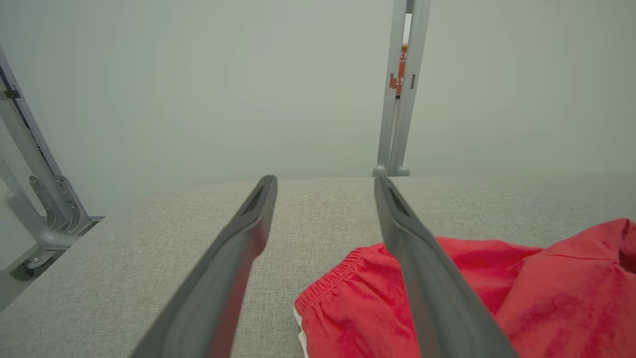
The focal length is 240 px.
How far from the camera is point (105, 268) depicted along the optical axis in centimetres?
26.0

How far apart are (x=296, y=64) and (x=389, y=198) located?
1.888ft

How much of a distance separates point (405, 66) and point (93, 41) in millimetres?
761

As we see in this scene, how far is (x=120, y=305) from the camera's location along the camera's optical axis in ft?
0.716

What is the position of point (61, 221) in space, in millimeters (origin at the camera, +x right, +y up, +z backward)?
(-859, -170, -774)

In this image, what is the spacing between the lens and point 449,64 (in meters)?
0.588

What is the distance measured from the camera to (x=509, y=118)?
0.647m

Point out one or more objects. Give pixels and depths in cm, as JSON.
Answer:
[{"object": "garment", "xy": [546, 293], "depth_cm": 15.8}, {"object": "bare counter", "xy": [149, 233], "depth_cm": 30.6}, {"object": "metal post", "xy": [397, 99], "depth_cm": 64.0}]

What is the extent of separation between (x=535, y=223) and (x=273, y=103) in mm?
575

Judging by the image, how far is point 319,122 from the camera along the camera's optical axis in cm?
66.5

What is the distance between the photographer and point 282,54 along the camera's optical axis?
1.917ft

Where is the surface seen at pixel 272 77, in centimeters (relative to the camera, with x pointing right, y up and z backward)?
(-11.3, 23.4, -60.9)

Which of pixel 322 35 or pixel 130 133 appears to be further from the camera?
pixel 130 133

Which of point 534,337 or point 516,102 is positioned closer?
point 534,337

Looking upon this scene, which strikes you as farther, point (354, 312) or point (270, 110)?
point (270, 110)

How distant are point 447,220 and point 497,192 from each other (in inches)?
5.20

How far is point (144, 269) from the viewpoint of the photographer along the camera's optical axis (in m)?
0.255

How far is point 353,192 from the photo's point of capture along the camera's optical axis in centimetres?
37.5
